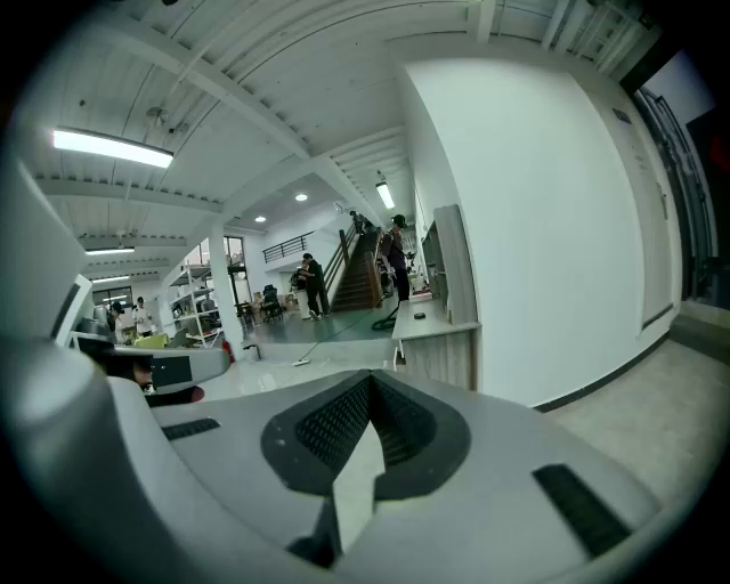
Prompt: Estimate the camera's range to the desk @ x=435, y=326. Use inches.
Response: 34.1 in

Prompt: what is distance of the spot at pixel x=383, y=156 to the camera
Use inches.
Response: 92.2 in

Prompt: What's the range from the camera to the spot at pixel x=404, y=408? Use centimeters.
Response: 7.4 cm

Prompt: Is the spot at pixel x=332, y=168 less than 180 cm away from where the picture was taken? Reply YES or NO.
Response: NO

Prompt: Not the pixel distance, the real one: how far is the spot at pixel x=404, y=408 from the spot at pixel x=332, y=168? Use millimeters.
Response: 2879 mm

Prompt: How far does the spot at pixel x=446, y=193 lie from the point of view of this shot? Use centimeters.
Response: 91.4 cm

